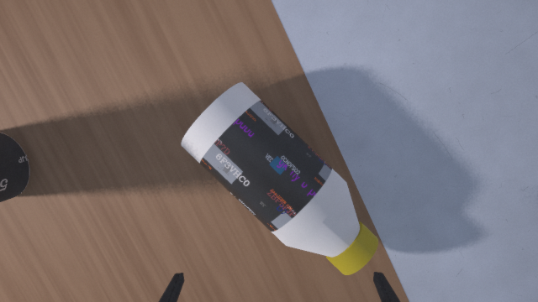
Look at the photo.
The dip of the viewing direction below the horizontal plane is 76°.
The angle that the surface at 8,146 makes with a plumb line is 0°.
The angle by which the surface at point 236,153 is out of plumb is 88°.
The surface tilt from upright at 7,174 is 0°.
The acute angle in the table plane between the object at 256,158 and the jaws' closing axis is 44°.
